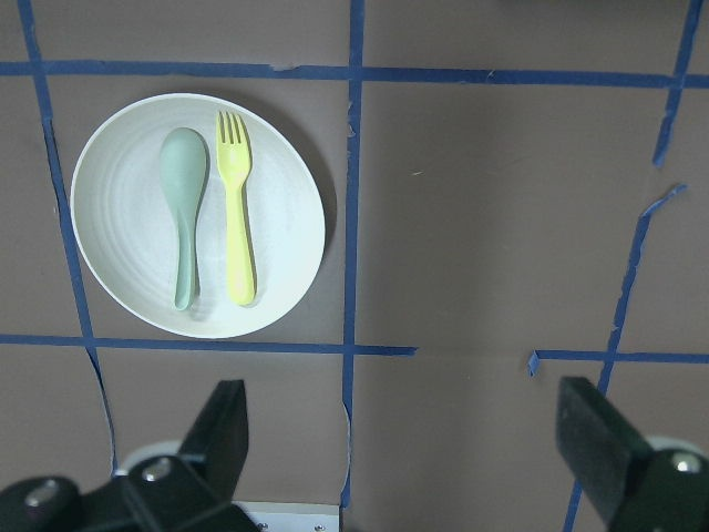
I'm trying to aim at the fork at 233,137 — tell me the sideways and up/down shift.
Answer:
11.6 centimeters left / 8.4 centimeters up
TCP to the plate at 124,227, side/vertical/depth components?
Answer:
21.5 centimeters left / 1.3 centimeters up / 27.1 centimeters forward
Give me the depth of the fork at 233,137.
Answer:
about 39.4 centimeters
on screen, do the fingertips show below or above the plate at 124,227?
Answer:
below
